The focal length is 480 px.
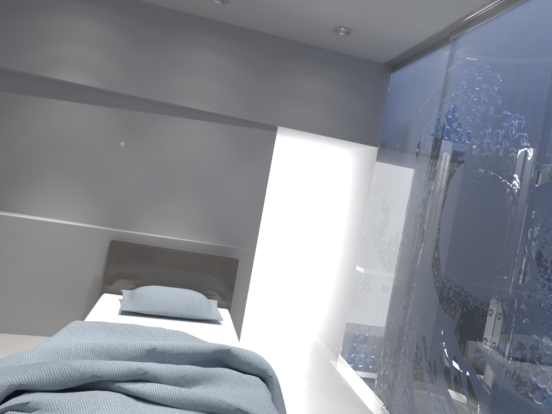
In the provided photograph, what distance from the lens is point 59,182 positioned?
3.86 metres

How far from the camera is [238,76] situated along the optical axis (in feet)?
13.3

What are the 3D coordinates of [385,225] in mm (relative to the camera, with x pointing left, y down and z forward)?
(-894, 152, 3896)

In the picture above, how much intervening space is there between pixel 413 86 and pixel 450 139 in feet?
2.96

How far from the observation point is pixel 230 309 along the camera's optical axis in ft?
13.7

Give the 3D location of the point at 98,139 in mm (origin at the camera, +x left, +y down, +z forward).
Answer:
(1450, -552, 3902)

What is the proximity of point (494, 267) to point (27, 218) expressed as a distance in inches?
128

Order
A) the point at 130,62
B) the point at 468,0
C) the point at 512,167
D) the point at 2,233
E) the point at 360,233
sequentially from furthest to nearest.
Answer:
the point at 360,233
the point at 130,62
the point at 2,233
the point at 468,0
the point at 512,167

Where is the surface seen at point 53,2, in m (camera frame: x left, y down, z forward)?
(1.72, -1.58, 3.70)

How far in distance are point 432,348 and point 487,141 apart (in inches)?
50.0

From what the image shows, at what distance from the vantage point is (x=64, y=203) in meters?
3.88

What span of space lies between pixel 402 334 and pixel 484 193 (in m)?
1.16

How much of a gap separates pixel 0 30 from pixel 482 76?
11.4ft

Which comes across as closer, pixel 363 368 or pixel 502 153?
pixel 502 153

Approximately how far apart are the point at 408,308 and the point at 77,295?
2.53m

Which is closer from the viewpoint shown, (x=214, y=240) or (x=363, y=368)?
(x=363, y=368)

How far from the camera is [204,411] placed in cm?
199

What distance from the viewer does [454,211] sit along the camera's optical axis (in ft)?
9.56

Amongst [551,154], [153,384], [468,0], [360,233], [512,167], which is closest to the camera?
[153,384]

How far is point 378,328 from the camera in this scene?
12.1 ft

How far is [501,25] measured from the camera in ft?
9.11

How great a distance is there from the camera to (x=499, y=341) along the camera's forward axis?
2.34 meters

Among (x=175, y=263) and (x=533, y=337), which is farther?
(x=175, y=263)
